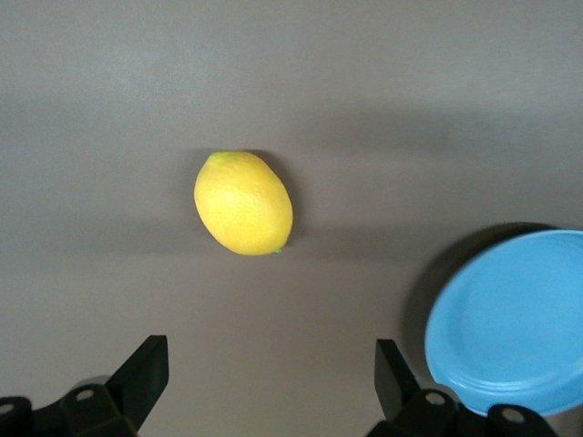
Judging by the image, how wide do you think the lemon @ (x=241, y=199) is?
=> approx. 6.7 centimeters
